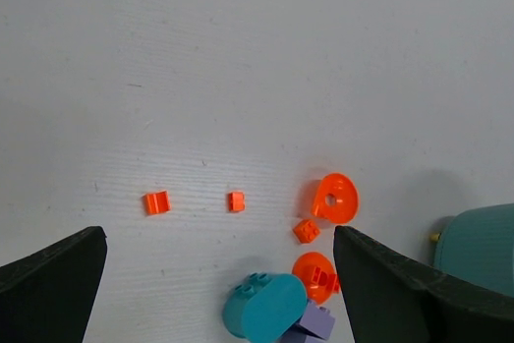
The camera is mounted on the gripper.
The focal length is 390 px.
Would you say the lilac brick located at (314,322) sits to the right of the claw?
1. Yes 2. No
1.
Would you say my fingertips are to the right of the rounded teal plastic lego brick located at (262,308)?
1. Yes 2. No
2.
